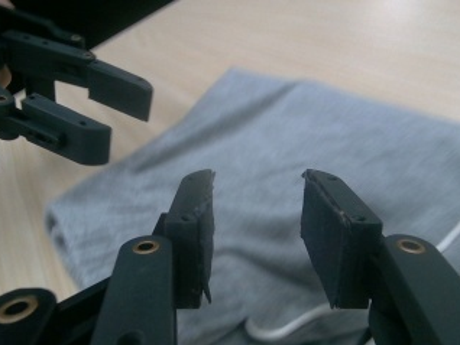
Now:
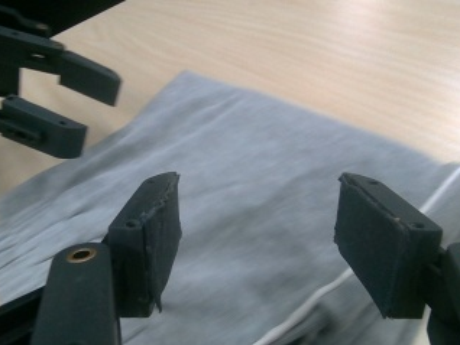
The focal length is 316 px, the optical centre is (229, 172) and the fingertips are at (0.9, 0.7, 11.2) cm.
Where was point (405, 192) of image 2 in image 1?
out of view
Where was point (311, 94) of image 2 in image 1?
[364, 83]
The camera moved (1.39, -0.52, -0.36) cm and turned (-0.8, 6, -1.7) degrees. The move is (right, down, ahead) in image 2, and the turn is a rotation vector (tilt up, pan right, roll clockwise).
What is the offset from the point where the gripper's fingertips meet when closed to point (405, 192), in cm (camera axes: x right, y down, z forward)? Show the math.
In image 1: out of view, so can't triangulate
Depth by eye ≈ 18.0 cm
Right of the camera = (x - centre x) * depth / focal length = (405 - 229) * 18.0 / 316 = 10.0 cm
Down from the camera = (y - centre y) * depth / focal length = (192 - 172) * 18.0 / 316 = 1.1 cm
From the fingertips = (right, down, depth) - fingertips = (10.0, 1.1, 18.0) - (0.9, 0.7, 11.2) = (9.1, 0.4, 6.8) cm
Between the fingers? no
